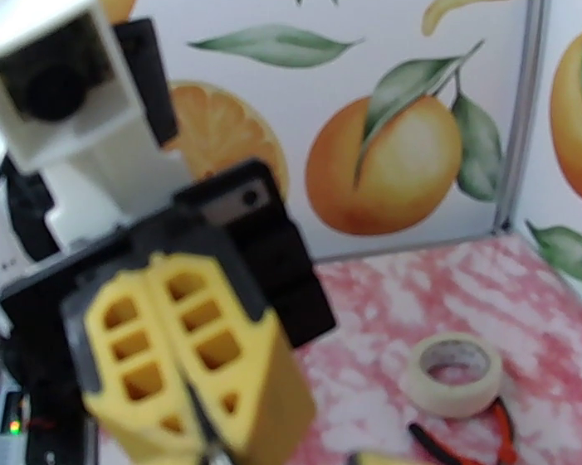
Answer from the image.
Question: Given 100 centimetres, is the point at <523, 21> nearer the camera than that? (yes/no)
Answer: yes

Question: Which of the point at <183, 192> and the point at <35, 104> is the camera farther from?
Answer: point at <183, 192>

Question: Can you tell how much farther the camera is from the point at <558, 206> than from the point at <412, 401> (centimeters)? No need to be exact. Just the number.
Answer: 24

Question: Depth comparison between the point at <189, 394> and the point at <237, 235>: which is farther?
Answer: point at <237, 235>

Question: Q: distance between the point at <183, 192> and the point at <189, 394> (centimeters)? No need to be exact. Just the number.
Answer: 8

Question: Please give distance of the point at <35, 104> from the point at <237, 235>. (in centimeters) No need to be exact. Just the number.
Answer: 8

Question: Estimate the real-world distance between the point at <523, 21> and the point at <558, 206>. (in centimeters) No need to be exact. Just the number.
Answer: 32

